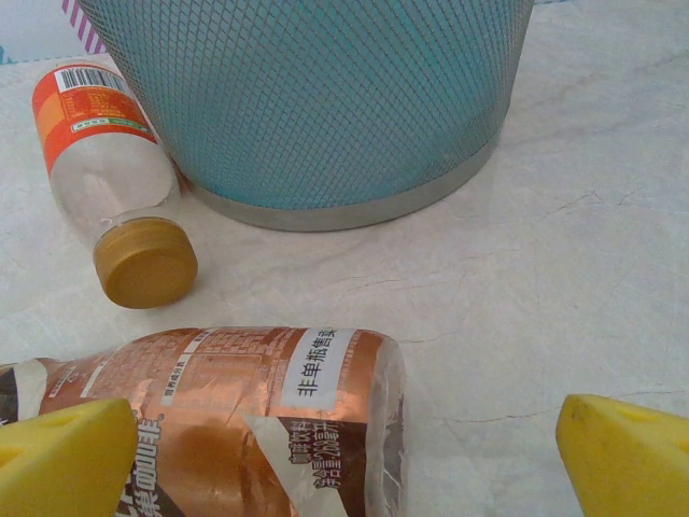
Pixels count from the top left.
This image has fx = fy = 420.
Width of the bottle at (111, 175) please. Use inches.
2.2
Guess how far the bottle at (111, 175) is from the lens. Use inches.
7.8
